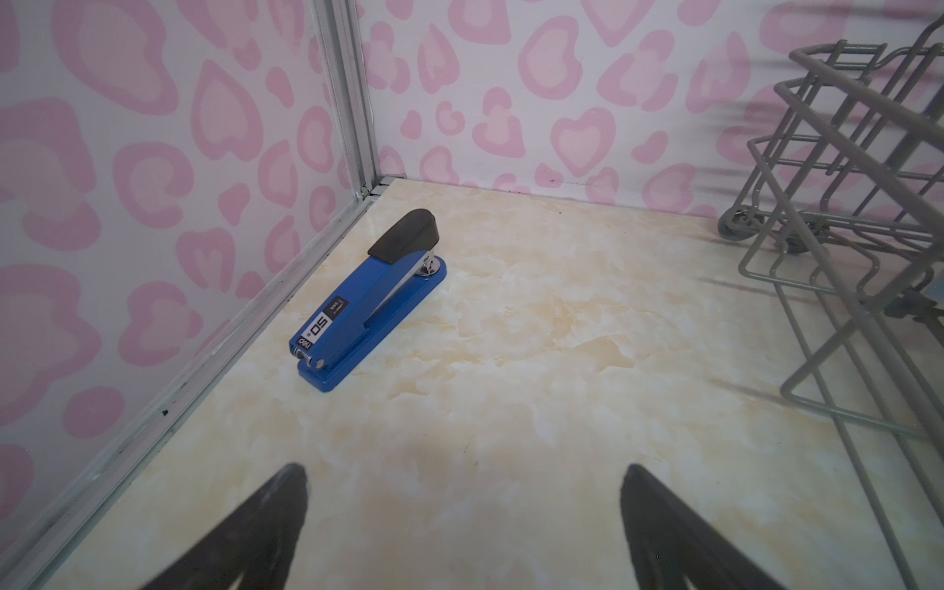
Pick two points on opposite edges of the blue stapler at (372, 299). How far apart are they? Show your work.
Real span ≈ 5.3 cm
Edge pixels: (348, 276), (397, 324)
Span in the image = √((397 − 348)² + (324 − 276)²) = 69 px
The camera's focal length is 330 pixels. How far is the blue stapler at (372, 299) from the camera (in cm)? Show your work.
Depth = focal length × real span ÷ span in the image = 330 × 5.3 ÷ 69 = 25.3 cm
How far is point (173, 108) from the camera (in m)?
0.252
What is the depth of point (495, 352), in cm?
25.0
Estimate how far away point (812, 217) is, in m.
0.314
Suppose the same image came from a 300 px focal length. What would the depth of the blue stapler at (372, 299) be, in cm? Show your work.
Depth = focal length × real span ÷ span in the image = 300 × 5.3 ÷ 69 = 23.0 cm
